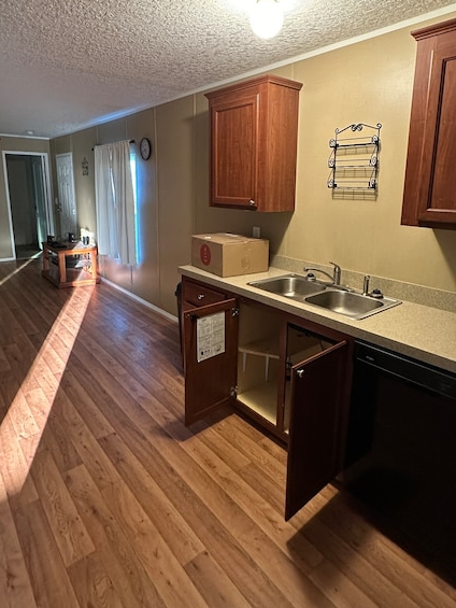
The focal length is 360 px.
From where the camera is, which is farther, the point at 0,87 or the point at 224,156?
the point at 0,87

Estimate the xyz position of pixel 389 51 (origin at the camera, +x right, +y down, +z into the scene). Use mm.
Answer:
(915, -1431, 1793)

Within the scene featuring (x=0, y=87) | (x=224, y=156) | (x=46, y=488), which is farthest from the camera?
(x=0, y=87)

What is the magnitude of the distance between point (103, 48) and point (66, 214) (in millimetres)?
4961

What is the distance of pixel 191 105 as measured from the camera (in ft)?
10.5

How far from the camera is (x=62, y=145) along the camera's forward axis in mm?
6161

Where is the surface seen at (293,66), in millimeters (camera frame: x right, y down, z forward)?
(464, -1702, 2298)

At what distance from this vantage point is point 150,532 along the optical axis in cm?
176

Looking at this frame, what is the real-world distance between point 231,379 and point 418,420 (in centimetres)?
121

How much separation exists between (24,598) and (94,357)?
1.96 metres

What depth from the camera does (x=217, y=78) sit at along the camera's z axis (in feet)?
9.16

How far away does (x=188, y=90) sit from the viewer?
3.15 metres

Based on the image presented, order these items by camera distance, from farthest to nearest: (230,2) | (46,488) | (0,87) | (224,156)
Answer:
(0,87), (224,156), (46,488), (230,2)

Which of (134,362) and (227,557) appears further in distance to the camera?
(134,362)

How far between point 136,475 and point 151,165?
3.14 metres

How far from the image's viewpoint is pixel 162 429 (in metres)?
2.41

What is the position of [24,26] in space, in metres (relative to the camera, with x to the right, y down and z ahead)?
(-1.18, -1.61, 1.87)

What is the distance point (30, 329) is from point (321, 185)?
3330 mm

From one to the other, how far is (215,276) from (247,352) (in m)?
0.55

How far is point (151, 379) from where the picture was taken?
9.77 ft

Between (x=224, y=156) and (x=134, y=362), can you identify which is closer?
(x=224, y=156)

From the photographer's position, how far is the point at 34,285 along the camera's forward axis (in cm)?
545

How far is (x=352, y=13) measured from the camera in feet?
5.40
